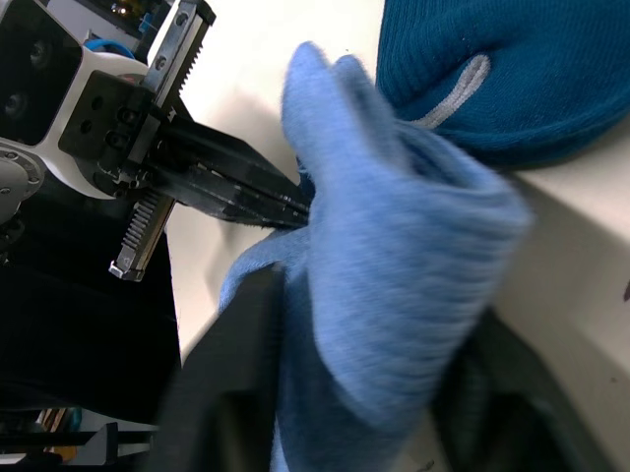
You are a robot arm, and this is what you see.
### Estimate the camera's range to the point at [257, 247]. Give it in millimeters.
136 millimeters

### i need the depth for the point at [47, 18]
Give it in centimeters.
11.9 centimeters

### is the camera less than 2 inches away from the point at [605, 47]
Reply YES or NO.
NO

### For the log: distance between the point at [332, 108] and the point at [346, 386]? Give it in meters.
0.051 meters

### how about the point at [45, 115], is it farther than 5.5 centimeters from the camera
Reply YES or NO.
YES

